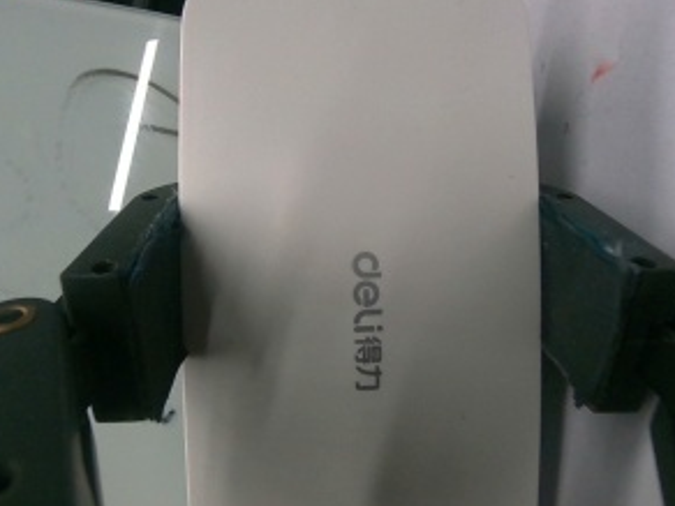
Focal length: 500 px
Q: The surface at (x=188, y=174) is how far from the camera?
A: 91 mm
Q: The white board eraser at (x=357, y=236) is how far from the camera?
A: 90 mm
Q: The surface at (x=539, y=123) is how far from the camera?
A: 122 mm
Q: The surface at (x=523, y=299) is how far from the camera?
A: 91 mm
